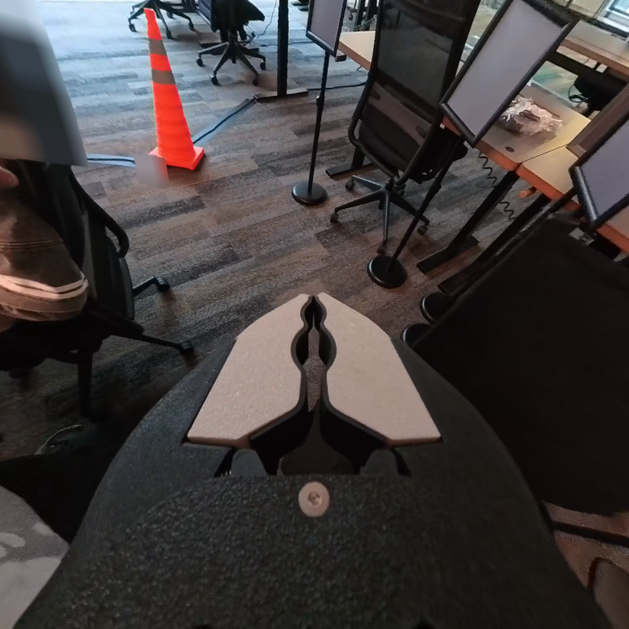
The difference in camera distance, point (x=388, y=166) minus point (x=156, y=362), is 0.2 m.
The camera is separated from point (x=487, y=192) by 2.2 m.
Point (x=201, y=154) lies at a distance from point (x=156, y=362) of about 1.6 m.
